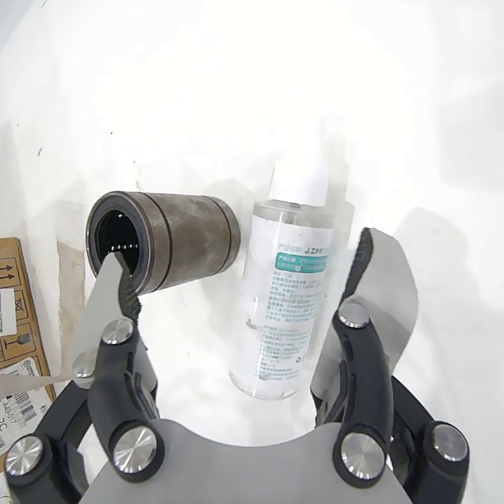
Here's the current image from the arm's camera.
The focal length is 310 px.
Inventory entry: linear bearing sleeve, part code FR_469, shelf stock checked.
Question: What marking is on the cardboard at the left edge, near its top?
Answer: Black upward-pointing arrows

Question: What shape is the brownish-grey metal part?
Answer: It is a hollow cylinder, open at the end.

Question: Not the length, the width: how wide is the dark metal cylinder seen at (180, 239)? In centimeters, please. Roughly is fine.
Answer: 5 centimeters

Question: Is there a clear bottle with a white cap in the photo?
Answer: Yes, a clear bottle with a white cap is lying there.

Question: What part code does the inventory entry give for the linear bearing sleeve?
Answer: The part code given is FR_469.

